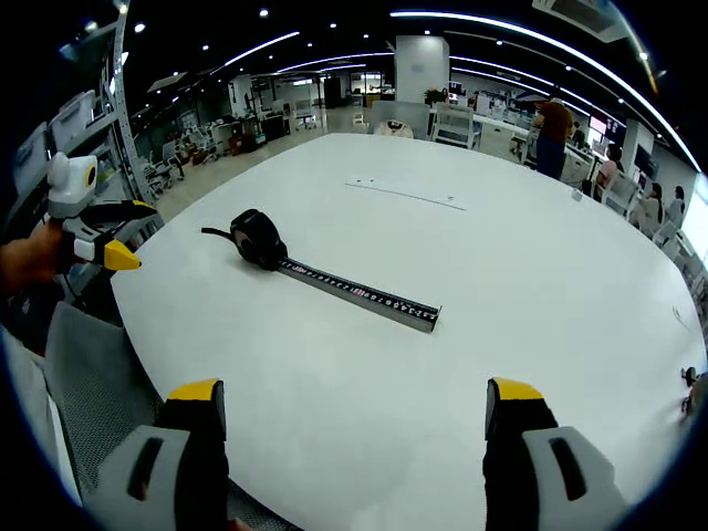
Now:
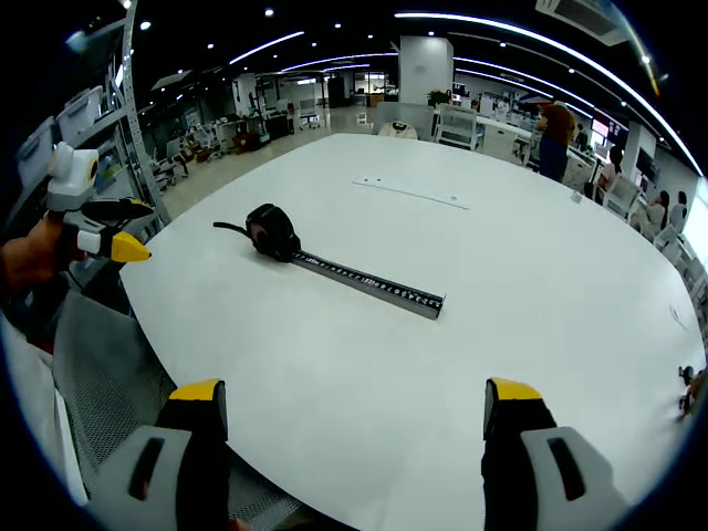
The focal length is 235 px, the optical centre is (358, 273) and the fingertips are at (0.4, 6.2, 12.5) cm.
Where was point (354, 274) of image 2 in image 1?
[343, 284]
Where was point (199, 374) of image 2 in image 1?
[195, 377]
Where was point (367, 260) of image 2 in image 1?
[358, 267]
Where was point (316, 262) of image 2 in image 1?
[303, 271]
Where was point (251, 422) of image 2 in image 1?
[246, 432]
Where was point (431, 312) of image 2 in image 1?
[425, 324]
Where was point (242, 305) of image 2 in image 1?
[227, 317]
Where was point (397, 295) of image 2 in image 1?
[389, 307]
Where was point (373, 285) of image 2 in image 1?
[363, 296]
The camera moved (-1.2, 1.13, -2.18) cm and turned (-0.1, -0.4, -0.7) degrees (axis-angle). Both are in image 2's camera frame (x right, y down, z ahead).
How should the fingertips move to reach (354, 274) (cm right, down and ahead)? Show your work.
Same point in image 1: (343, 284)
Lens distortion: small
Without the rotation = (343, 284) rotated by (0.1, 0.4, 0.7) degrees = (345, 283)
Shift in x = 345 - 354 = -9 px, too small to triangulate
Depth by eye ≈ 33.3 cm
Right of the camera = (x - centre x) * depth / focal length = (354 - 358) * 33.3 / 235 = -0.6 cm
Down from the camera = (y - centre y) * depth / focal length = (274 - 273) * 33.3 / 235 = 0.1 cm
From the fingertips = (right, down, depth) - fingertips = (-0.6, 0.1, 33.3) - (0.4, 6.2, 12.5) = (-1.0, -6.1, 20.8) cm
Between the fingers? no
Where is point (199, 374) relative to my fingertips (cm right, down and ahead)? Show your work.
Same point in image 1: (195, 377)
Lens distortion: too large to triangulate
Depth by eye ≈ 22.9 cm
Right of the camera ≈ -20.4 cm
Down from the camera ≈ 13.0 cm
From the fingertips = (right, down, depth) - fingertips = (-20.4, 13.0, 22.9) - (0.4, 6.2, 12.5) = (-20.8, 6.8, 10.4) cm
Between the fingers? no
